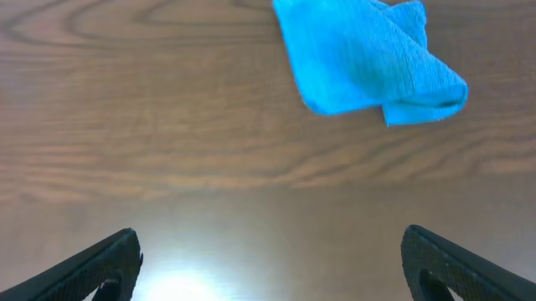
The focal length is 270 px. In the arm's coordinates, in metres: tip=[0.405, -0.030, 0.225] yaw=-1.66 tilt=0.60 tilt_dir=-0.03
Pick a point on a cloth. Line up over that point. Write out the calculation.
Cloth: pixel (365, 66)
Going straight down, the gripper lands at: (273, 211)
Offset right in the picture ≈ 0.106 m
Offset up in the picture ≈ 0.167 m
Picture right, in the arm's axes = (cos(yaw), sin(yaw)) = (cos(-1.66), sin(-1.66)) = (-0.089, -0.996)
Picture up, in the arm's axes = (-sin(yaw), cos(yaw)) = (0.996, -0.089)
Move = offset right × picture right + offset up × picture up = 0.106 × (-0.089, -0.996) + 0.167 × (0.996, -0.089) = (0.157, -0.120) m
Goal = tip + move = (0.405, -0.030) + (0.157, -0.120) = (0.562, -0.150) m
Length of the move = √(0.157² + (-0.120)²) = 0.198 m
Lined up before moving (within 0.02 m)? 0.198 ≥ 0.02, so no
